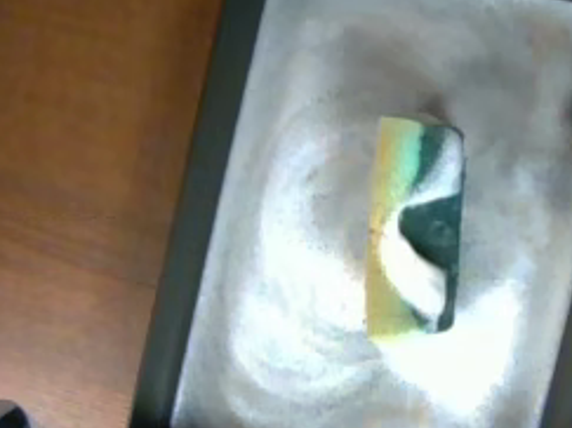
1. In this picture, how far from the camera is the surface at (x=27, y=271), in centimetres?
40.8 cm
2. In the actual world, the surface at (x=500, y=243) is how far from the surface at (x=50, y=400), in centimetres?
23.6 cm
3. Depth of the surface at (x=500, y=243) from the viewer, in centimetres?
34.7 cm
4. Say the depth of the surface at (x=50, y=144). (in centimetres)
40.1 cm
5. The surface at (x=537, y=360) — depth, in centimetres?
34.6 cm
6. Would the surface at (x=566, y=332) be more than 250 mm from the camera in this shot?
yes
